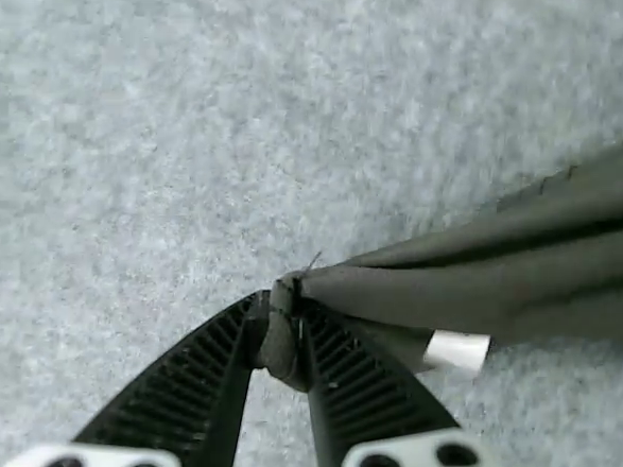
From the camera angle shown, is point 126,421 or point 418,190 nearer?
point 126,421

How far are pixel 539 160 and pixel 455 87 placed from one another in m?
0.034

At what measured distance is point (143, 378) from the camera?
94 mm

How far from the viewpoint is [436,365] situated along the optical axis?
15.4cm

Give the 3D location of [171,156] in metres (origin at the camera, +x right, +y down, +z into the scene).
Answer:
(-0.050, -0.027, 0.170)

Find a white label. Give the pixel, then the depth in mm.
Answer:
(459,351), 150 mm

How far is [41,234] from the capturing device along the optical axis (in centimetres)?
18.4

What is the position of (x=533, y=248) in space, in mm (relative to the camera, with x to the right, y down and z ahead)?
(65, 4, 144)

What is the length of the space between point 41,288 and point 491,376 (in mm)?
170

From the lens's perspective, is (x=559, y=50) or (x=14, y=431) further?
(x=14, y=431)

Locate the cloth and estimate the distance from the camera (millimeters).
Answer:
(501, 276), 141 millimeters

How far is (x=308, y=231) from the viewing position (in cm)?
16.6

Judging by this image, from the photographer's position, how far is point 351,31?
154 millimetres

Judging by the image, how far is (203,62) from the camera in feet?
0.534

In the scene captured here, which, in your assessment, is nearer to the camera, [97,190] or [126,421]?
[126,421]

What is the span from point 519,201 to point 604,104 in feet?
0.120

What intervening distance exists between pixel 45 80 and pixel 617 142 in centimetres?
19.3

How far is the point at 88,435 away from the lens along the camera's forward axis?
78 mm

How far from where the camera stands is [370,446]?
0.248ft
